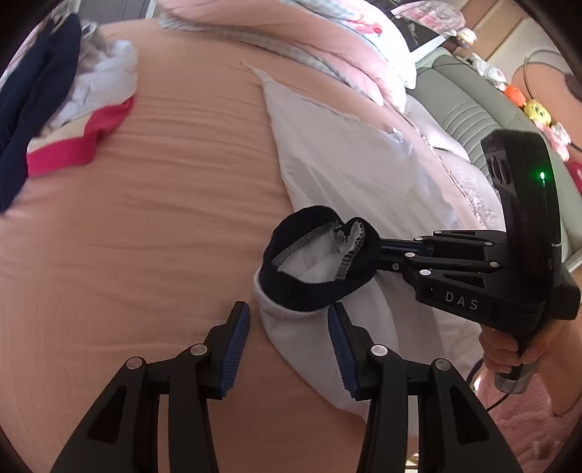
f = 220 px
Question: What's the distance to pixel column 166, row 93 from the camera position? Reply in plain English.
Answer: The z-distance from the camera to pixel column 166, row 93 is 0.193 m.

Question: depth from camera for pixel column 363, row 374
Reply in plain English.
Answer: The estimated depth of pixel column 363, row 374 from the camera is 0.067 m.

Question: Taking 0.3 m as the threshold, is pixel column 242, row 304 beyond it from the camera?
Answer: No

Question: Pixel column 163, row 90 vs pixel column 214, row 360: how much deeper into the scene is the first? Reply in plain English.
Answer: Pixel column 163, row 90 is farther from the camera than pixel column 214, row 360 by 0.123 m.

